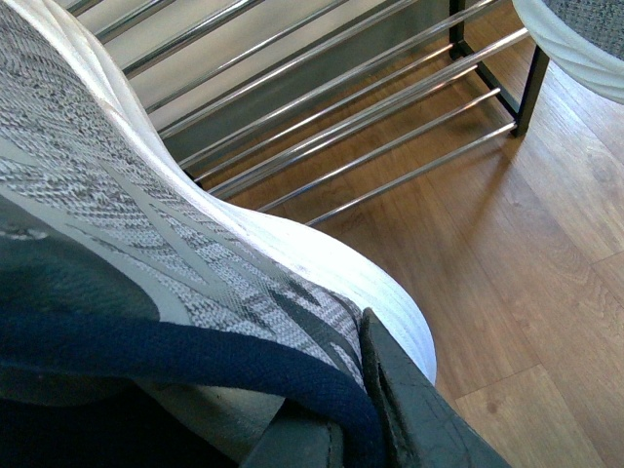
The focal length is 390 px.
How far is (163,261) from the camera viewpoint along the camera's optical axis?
0.240 feet

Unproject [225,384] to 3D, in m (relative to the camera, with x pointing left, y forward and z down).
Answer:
(0.013, 0.060, 0.023)

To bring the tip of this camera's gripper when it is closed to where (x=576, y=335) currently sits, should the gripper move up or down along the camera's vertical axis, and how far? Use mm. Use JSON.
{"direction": "down", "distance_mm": 93}

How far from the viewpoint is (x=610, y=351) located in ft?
1.458

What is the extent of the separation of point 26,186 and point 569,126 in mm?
673

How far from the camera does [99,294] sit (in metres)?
0.061

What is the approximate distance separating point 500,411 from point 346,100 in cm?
51.0

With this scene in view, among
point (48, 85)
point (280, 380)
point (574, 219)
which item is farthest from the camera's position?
point (574, 219)

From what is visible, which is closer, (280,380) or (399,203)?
(280,380)

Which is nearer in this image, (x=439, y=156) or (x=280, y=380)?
(x=280, y=380)

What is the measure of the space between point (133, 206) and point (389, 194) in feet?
1.780

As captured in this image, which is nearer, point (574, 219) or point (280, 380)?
point (280, 380)

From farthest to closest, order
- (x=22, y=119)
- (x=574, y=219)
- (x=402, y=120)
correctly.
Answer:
(x=402, y=120)
(x=574, y=219)
(x=22, y=119)

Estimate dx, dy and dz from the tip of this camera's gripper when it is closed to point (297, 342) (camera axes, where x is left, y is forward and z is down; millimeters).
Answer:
(11, -30, -2)

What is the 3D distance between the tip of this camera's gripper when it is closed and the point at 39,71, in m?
0.116

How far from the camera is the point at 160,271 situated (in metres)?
0.070

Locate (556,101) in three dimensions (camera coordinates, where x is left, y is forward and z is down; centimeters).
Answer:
(-37.1, 58.5, -20.9)

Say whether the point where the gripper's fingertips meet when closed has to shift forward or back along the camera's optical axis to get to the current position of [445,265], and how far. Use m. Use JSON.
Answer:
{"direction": "forward", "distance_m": 0.434}

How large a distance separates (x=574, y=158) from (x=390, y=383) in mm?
609

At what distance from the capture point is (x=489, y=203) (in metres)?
0.552

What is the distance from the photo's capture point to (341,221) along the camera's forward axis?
1.983 feet

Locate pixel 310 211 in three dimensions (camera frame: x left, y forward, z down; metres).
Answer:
(0.002, 0.625, -0.045)

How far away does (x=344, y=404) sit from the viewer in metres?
0.063

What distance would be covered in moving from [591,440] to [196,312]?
52.0 cm

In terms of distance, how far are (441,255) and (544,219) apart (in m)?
0.145

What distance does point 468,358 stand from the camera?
0.483 metres

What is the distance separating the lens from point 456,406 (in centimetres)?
46.5
